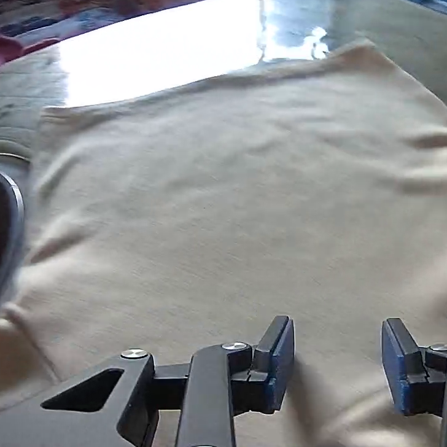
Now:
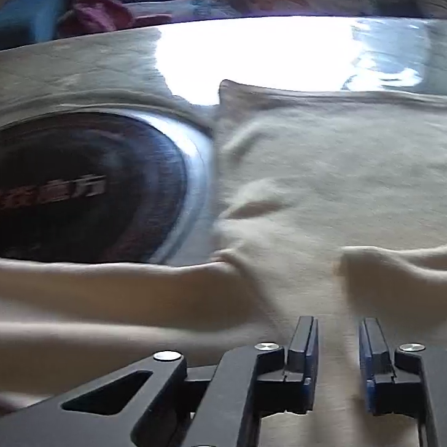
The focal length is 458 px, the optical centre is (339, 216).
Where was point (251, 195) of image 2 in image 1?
[53, 233]
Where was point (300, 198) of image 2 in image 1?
[101, 224]
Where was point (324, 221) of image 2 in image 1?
[120, 245]
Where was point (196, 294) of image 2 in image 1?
out of view
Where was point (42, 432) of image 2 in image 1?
on the gripper
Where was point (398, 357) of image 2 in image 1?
on the gripper
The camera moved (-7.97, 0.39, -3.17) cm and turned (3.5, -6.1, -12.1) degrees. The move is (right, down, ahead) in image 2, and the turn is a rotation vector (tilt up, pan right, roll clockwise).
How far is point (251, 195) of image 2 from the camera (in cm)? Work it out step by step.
Same point in image 1: (53, 233)
Lens distortion: too large to triangulate
Depth ≈ 25.7 cm
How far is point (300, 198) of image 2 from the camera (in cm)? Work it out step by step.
Same point in image 1: (101, 224)
Lens distortion: too large to triangulate
Depth ≈ 26.3 cm
